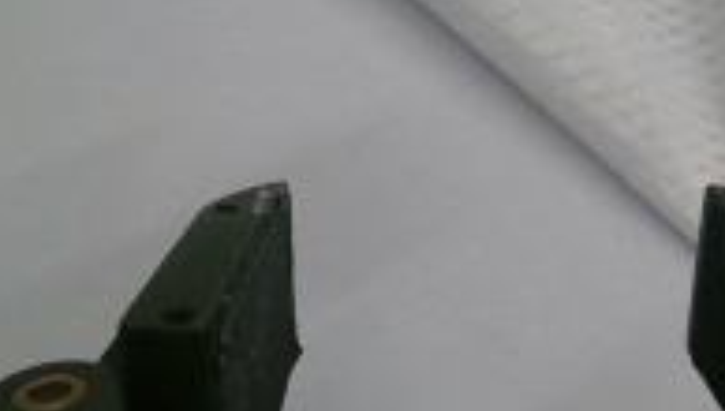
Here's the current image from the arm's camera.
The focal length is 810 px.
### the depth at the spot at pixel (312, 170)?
0.177m.

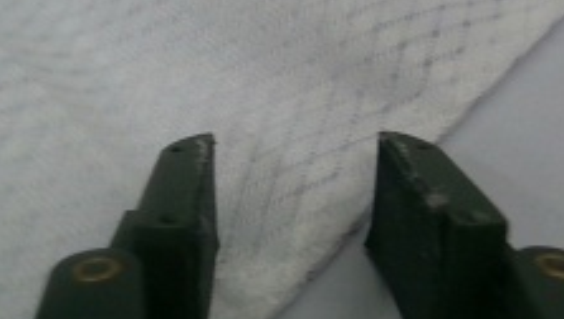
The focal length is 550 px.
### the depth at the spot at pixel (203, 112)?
0.120m.

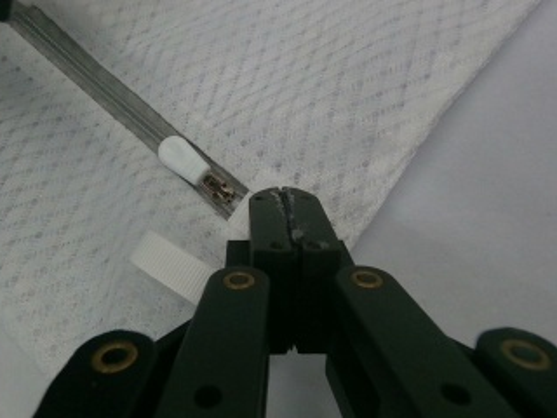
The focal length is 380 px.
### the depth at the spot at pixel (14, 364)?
0.118m.

